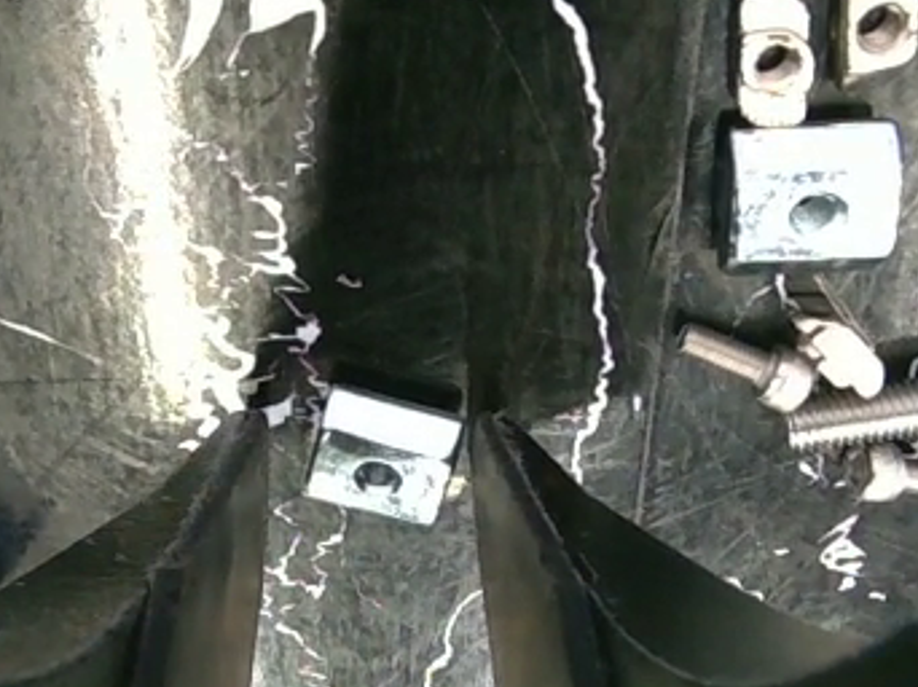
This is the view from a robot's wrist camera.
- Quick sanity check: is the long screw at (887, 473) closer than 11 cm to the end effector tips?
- yes
